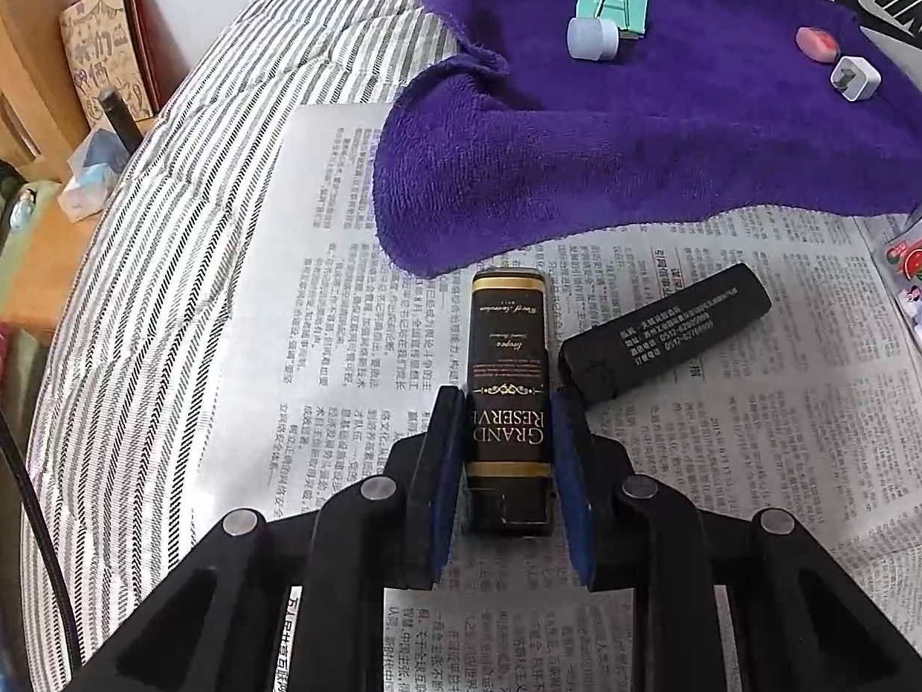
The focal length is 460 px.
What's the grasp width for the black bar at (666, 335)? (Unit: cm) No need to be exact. 2 centimeters.
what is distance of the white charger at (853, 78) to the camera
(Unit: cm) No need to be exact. 22 centimeters.
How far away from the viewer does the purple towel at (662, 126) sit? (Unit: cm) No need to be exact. 14 centimeters.
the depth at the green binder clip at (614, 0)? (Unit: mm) 223 millimeters.
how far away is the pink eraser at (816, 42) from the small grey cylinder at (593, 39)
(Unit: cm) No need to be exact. 20 centimeters.
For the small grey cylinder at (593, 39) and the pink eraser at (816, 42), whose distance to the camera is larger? The pink eraser.
